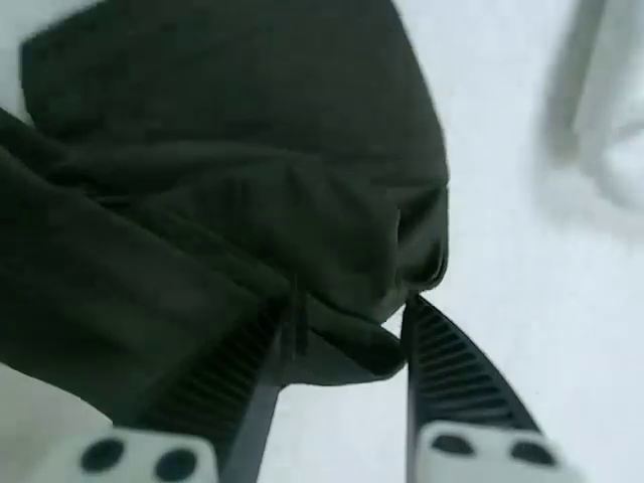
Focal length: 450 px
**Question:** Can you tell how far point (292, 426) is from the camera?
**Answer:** 7.1 inches

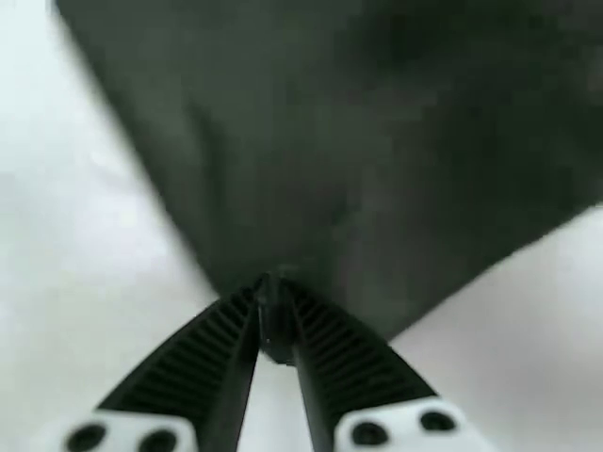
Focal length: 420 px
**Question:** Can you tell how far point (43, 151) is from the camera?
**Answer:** 6.5 inches

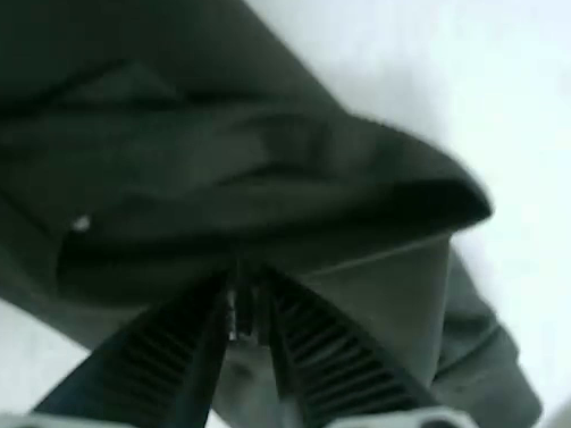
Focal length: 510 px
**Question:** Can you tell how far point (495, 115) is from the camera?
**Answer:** 5.7 inches

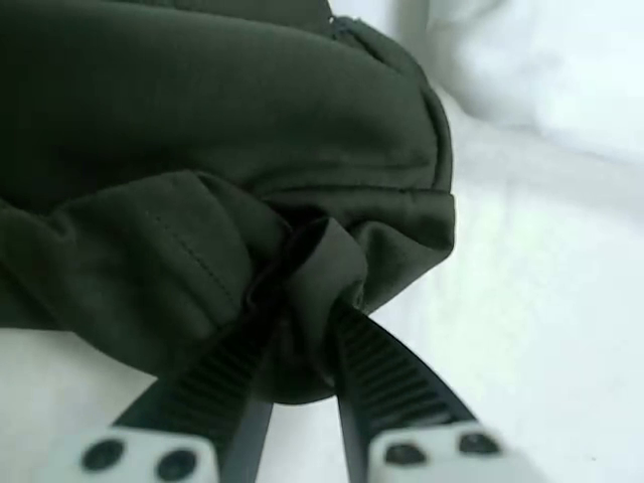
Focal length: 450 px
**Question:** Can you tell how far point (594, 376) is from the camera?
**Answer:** 5.5 inches

